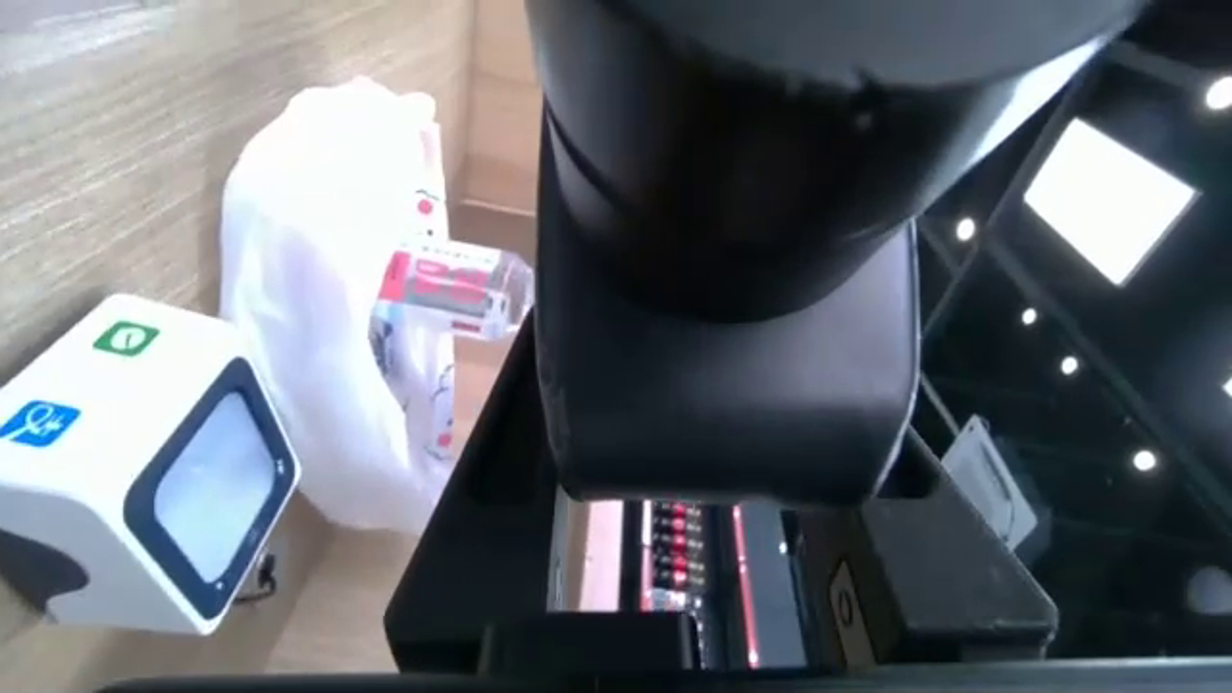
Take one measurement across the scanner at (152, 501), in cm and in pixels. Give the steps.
Real size ≈ 13.5 cm
Edge pixels: (152, 301), (152, 630)
Size in pixels = 630 − 301 = 329 px
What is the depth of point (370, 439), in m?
0.413
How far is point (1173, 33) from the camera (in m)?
2.743
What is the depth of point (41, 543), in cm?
21.6
